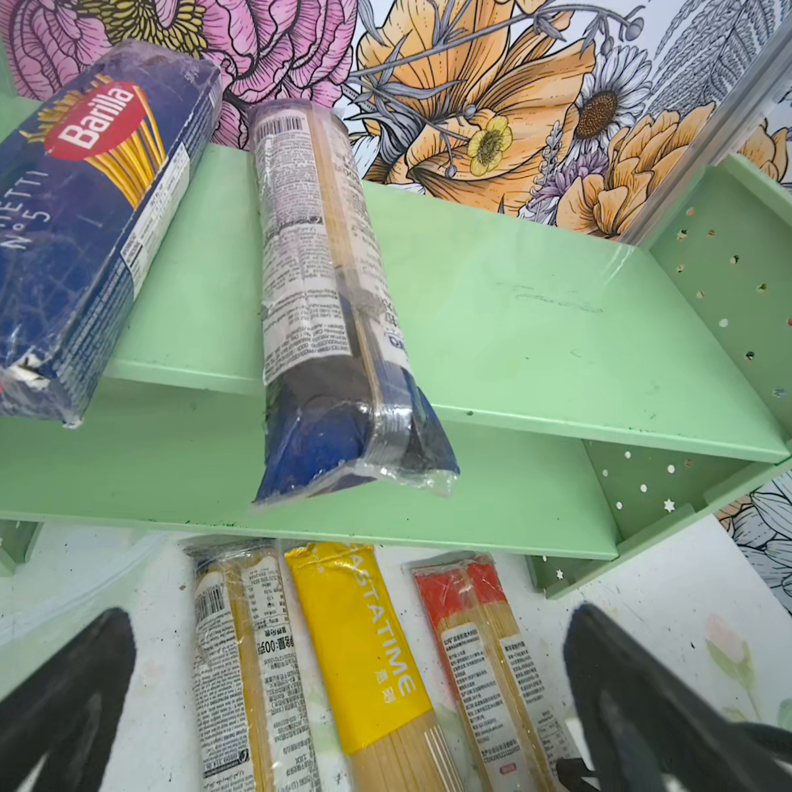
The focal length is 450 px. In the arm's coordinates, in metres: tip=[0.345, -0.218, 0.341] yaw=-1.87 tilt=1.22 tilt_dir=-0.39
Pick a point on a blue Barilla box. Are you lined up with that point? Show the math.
Blue Barilla box: pixel (29, 239)
Spot straight below the gripper: (240, 767)
Error right in the picture: about -0.109 m
Error up in the picture: about 0.110 m
Picture right, in the arm's axes = (cos(yaw), sin(yaw)) = (cos(-1.87), sin(-1.87)) = (-0.295, -0.956)
Picture up, in the arm's axes = (-sin(yaw), cos(yaw)) = (0.956, -0.295)
Move = error right * picture right + error up * picture up = -0.109 * (-0.295, -0.956) + 0.110 * (0.956, -0.295) = (0.137, 0.072) m
Target = tip + move = (0.345, -0.218) + (0.137, 0.072) = (0.482, -0.146) m
Distance to move = sqrt(0.137^2 + 0.072^2) = 0.155 m
Lined up (within 0.02 m)? 0.155 >= 0.02, so no
